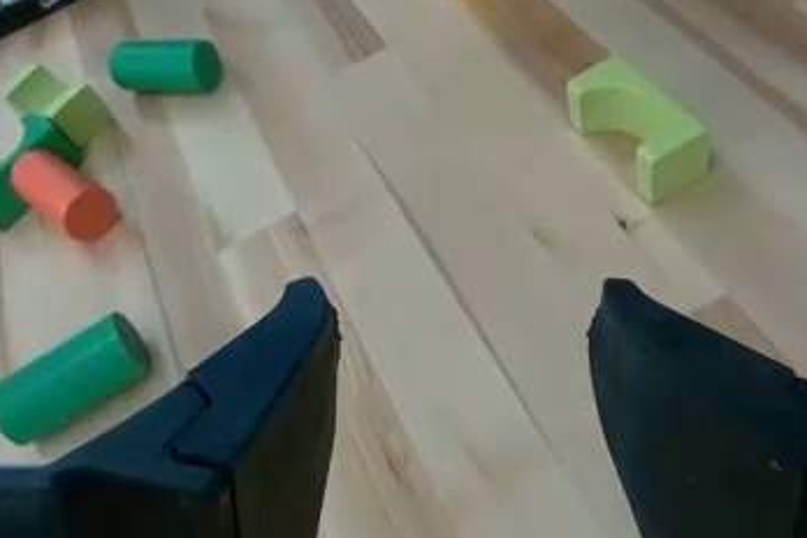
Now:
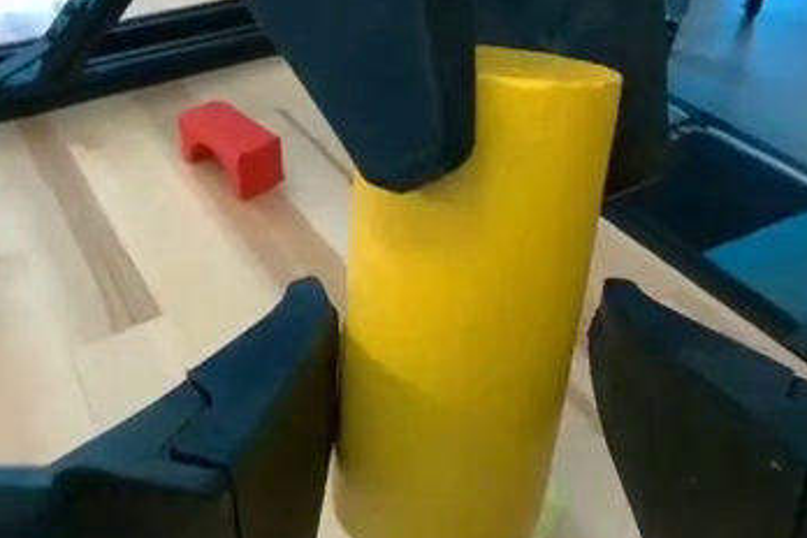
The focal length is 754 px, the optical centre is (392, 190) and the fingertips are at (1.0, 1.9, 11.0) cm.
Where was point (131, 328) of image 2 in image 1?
[365, 58]
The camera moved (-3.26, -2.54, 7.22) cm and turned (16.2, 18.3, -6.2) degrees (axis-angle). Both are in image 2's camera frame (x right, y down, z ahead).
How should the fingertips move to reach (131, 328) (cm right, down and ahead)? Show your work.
Match in image 1: (365, 58)
Lens distortion: small
Without the rotation = (365, 58) rotated by (-16.2, -18.3, 6.2) degrees = (116, 257)
Parallax in y = 257 - 328 = -71 px
Pixels from centre = 257 - 190 = 67 px
Depth = (focal length · move down - pixels from centre · move ahead) / parallax = (754 · (-2.54) - 67 · 7.22) / (-71) = (-1915.16 - 483.74) / (-71) = -2398.9 / (-71) = 33.8 cm
Right of the camera = (x - centre x) · depth / focal length = (131 - 392) · 33.8 / 754 = -11.7 cm
Down from the camera = (y - centre y) · depth / focal length = (328 - 190) · 33.8 / 754 = 6.2 cm
From the fingertips = (right, down, depth) - fingertips = (-11.7, 6.2, 33.8) - (1.0, 1.9, 11.0) = (-12.7, 4.3, 22.8) cm
If I closed now, would that point be between the fingertips? no
